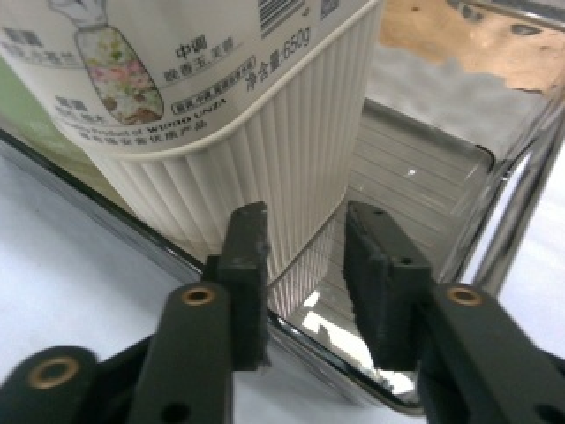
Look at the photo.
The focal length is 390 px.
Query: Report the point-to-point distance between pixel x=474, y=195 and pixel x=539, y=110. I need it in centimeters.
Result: 4.9 cm
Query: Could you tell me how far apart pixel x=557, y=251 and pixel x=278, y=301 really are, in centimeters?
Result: 13.5 cm
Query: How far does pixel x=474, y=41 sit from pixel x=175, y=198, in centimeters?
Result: 15.3 cm
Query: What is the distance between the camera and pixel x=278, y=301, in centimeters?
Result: 17.9 cm
